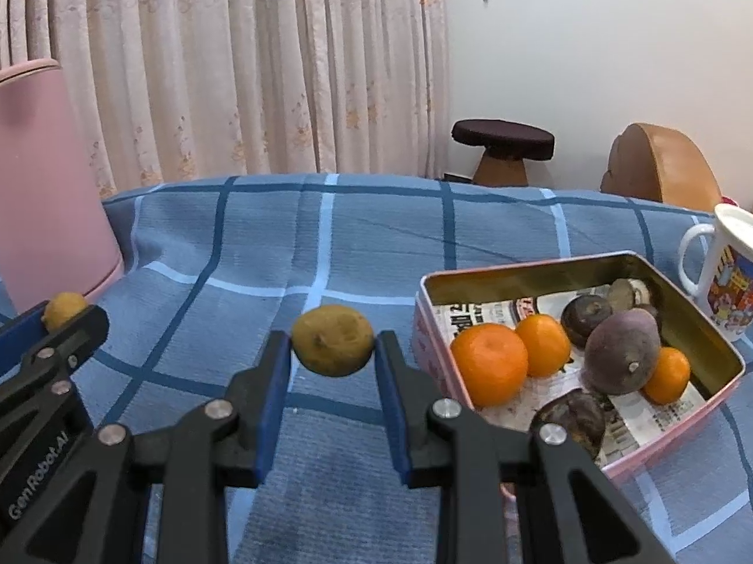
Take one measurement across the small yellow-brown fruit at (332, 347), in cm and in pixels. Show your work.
Real size ≈ 2.5 cm
Opposite edges: (332, 304), (332, 376)
Apparent size = 376 − 304 = 72 px
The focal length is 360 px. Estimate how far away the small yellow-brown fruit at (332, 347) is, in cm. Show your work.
Distance = focal length × real size / apparent size = 360 × 2.5 / 72 = 12.5 cm
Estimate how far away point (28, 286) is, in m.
0.237
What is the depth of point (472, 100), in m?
2.228
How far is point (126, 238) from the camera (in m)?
0.346
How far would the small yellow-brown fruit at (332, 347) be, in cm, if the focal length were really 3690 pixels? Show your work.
Distance = focal length × real size / apparent size = 3690 × 2.5 / 72 = 128.1 cm
